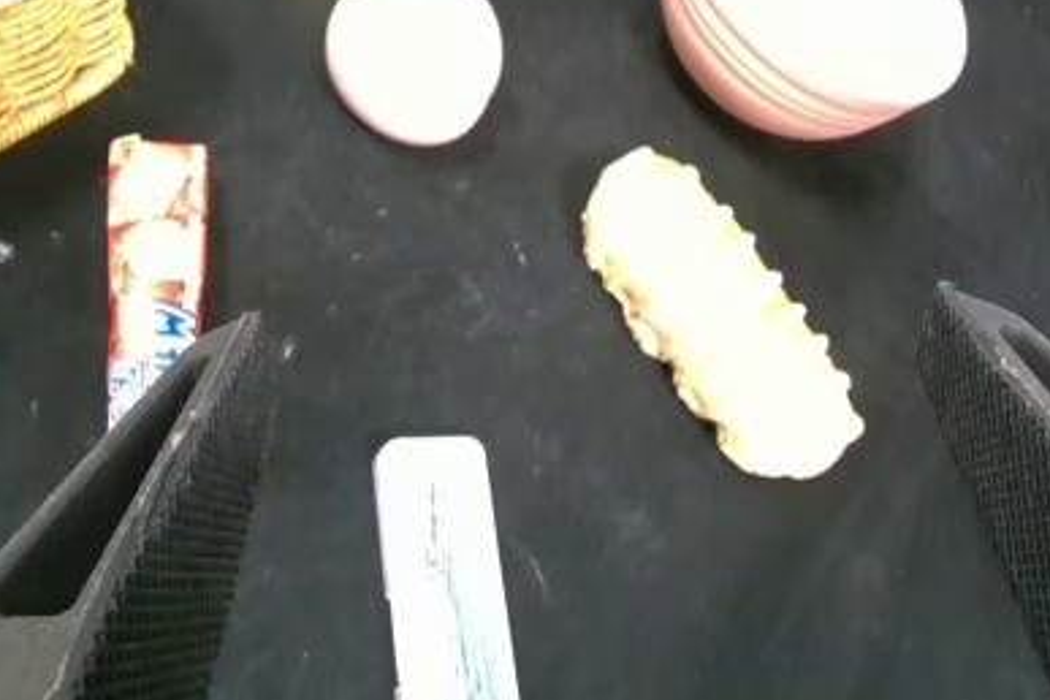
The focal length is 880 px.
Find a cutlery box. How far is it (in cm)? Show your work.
Location: (451, 638)
Edges: (395, 645), (508, 632)
Size in pixels = sqrt((508 - 395)^2 + (645 - 632)^2) = 114 px
True size: about 3.5 cm
Distance = focal length * true size / size in pixels = 880 * 3.5 / 114 = 27.0 cm
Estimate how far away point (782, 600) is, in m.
0.327
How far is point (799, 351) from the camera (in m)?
0.334
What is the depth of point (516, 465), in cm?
30.7
